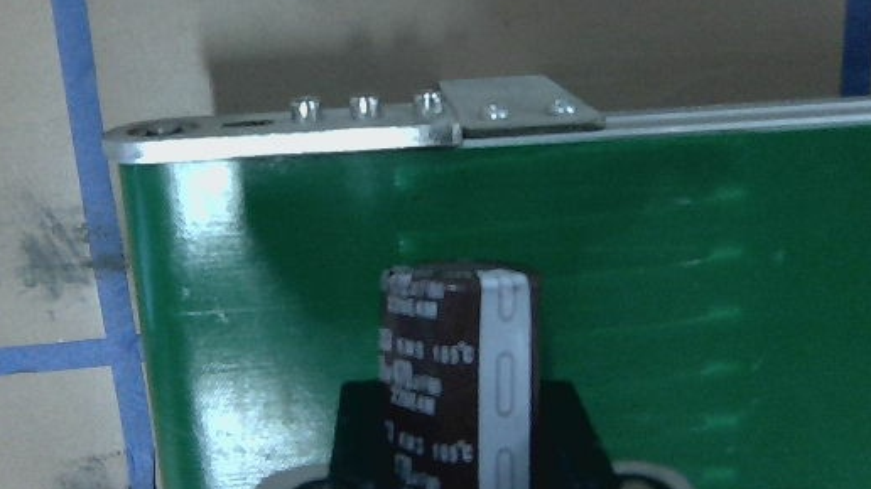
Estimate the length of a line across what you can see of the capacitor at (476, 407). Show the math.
Real size ~ 2.7 cm
Endpoints: (384, 407), (535, 407)
Size in pixels = 535 - 384 = 151 px
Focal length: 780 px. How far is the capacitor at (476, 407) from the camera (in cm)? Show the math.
Distance from the camera = focal length * real size / size in pixels = 780 * 2.7 / 151 = 13.9 cm
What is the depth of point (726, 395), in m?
0.20
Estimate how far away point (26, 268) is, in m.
0.25
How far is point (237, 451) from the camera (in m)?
0.20
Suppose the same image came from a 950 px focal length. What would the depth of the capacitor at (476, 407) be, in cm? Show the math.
Distance from the camera = focal length * real size / size in pixels = 950 * 2.7 / 151 = 17.0 cm
